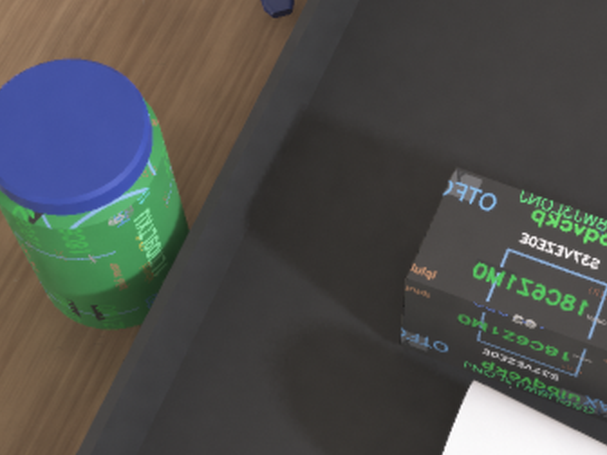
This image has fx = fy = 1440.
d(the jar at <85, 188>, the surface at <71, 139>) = 2.6 cm
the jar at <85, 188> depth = 65.1 cm
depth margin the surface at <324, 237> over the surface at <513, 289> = 10.6 cm
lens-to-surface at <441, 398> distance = 75.5 cm
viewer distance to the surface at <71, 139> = 66.2 cm
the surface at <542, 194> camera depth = 80.2 cm
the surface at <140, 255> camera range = 71.3 cm
